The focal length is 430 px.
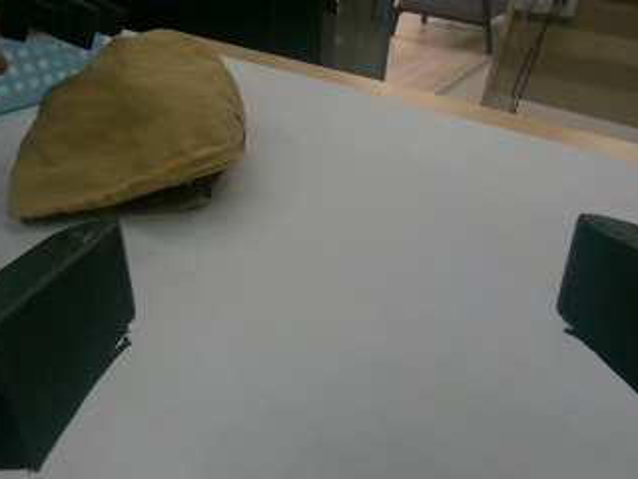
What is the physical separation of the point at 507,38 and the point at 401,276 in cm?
146.4

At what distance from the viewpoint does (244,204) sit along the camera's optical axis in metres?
0.325

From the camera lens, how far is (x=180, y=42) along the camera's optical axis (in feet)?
1.058

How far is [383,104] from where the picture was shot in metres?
0.490

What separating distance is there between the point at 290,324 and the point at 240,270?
0.054 metres

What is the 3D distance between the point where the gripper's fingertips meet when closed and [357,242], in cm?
18.2

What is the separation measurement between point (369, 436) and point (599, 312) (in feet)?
0.441

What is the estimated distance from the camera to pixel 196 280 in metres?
0.260

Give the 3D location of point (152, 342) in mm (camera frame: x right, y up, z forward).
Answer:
(-86, -53, 223)

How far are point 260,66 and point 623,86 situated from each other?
4.171 ft

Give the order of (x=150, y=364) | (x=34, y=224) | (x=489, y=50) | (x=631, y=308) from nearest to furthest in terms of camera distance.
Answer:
1. (x=631, y=308)
2. (x=150, y=364)
3. (x=34, y=224)
4. (x=489, y=50)

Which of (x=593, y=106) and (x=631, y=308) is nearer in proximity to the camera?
(x=631, y=308)

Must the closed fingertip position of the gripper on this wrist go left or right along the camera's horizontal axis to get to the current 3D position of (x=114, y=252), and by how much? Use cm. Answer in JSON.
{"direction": "left", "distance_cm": 4.7}

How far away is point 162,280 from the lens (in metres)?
0.259

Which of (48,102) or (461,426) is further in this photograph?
(48,102)

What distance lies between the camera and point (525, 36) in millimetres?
1396

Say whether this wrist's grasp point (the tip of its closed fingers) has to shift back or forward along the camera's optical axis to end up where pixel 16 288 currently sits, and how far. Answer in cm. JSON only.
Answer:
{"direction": "back", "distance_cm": 5.0}

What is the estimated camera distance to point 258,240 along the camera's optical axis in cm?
29.3

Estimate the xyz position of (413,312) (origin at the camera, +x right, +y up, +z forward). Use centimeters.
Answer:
(5.3, -4.1, 24.5)

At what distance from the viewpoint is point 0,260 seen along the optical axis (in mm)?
266

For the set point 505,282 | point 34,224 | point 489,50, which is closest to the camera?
point 505,282

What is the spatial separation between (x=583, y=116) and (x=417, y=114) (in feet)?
4.092

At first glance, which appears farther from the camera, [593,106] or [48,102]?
[593,106]

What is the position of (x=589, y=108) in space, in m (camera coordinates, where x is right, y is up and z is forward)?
(0.874, 0.422, 1.400)

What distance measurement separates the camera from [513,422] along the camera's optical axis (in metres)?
0.194

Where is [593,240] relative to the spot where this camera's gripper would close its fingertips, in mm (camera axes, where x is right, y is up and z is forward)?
(41, 6, -35)
